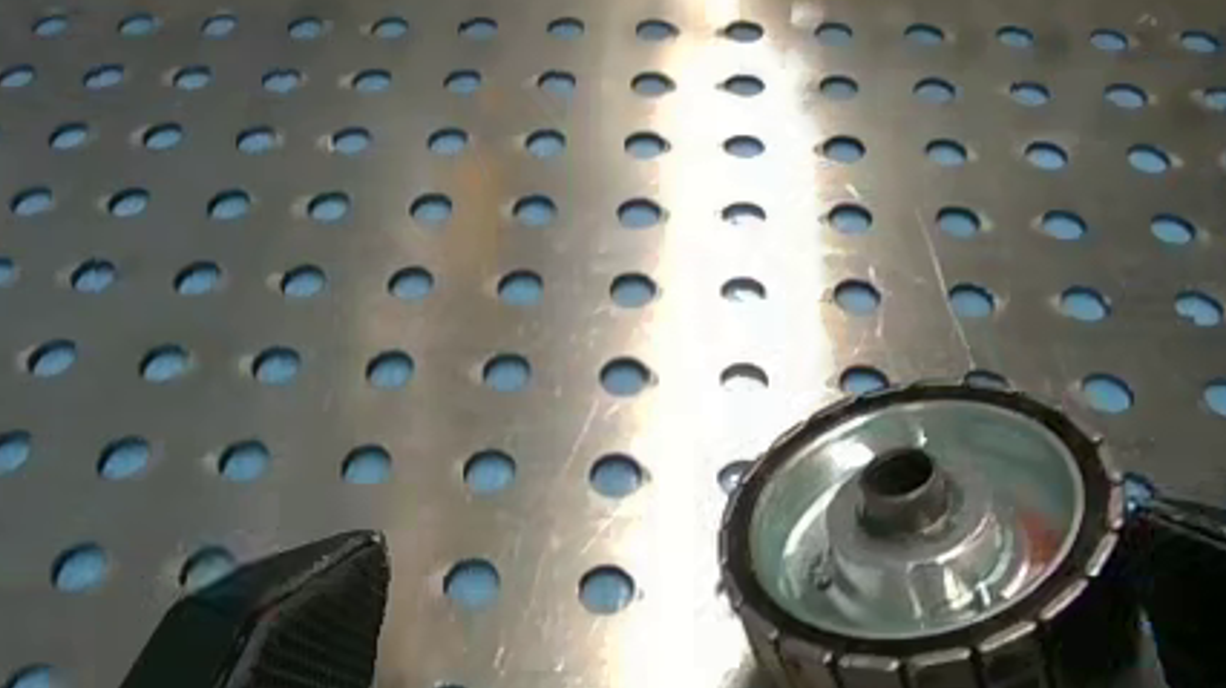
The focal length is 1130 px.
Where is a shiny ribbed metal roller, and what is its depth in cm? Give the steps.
Location: (922, 623)
Endpoints: (720, 554), (1053, 622)
Apparent size = √((1053 - 720)² + (622 - 554)²) = 340 px
Real size ≈ 2.9 cm
Distance from the camera = focal length × real size / apparent size = 1130 × 2.9 / 340 = 9.6 cm
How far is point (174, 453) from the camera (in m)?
0.140
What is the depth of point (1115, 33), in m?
0.192
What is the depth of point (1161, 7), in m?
0.196
